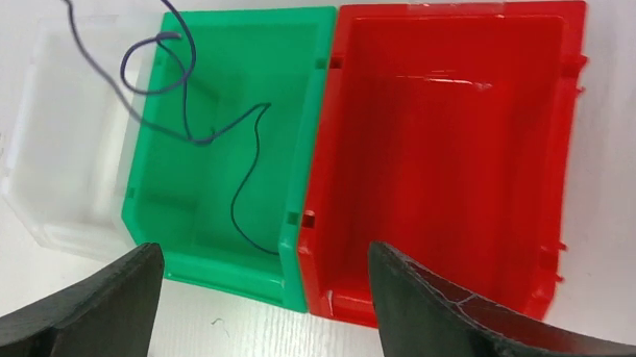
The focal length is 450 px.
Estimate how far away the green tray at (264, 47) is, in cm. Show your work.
Actual size: about 18.0 cm
Opposite edges: (211, 287), (239, 11)
Size in pixels = sqrt((239 - 211)^2 + (287 - 11)^2) = 277 px
Distance from the camera = focal length * actual size / size in pixels = 450 * 18.0 / 277 = 29.2 cm
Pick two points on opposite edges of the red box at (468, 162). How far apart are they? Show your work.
Actual size: about 11.7 cm
Opposite edges: (316, 145), (564, 173)
Size in pixels = sqrt((564 - 316)^2 + (173 - 145)^2) = 250 px
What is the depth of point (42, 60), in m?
0.346
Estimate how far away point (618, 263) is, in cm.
25.2
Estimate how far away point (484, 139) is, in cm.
28.5
